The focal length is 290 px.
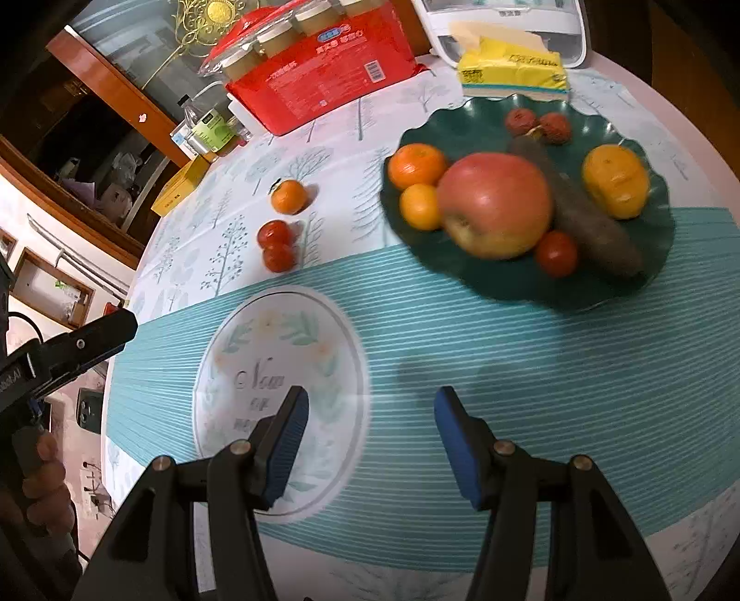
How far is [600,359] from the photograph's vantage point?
124 mm

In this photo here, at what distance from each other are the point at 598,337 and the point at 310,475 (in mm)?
206

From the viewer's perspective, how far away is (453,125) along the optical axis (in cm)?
21.9

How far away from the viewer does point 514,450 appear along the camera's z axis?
7.3 cm

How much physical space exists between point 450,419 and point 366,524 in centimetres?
10.9

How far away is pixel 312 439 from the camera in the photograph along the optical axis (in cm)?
18.0

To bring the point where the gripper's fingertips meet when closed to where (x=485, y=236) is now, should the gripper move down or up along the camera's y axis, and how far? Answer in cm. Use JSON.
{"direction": "up", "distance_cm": 7.9}

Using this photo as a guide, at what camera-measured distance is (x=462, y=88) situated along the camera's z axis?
0.249 meters

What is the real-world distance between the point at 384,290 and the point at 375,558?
0.608ft

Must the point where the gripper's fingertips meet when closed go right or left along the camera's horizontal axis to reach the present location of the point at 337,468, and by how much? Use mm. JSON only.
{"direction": "left", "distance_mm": 23}

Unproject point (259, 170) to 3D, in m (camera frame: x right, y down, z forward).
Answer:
(-0.179, -0.237, 0.383)

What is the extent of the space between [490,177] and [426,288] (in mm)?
87

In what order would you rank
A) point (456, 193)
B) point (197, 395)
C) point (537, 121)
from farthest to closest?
point (197, 395)
point (537, 121)
point (456, 193)

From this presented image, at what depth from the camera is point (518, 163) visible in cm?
12.2

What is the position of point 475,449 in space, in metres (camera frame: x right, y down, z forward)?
(0.032, 0.040, 0.076)

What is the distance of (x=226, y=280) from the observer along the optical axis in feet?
0.966

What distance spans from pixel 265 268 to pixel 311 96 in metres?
0.325

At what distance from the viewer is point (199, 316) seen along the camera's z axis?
0.963ft

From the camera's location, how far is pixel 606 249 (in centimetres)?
11.3

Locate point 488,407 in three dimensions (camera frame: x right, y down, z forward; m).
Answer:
(0.066, 0.050, 0.144)

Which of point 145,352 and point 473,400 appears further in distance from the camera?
point 145,352

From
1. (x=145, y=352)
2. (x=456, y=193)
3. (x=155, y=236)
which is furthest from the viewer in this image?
(x=155, y=236)

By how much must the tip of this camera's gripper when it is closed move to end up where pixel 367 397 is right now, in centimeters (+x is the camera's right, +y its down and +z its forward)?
(-0.3, 1.4, 4.7)

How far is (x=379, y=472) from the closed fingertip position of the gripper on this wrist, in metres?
0.063

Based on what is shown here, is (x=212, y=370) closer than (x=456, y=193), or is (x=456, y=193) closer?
(x=456, y=193)

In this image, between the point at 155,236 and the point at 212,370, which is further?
the point at 155,236

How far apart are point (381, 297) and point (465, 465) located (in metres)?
0.139
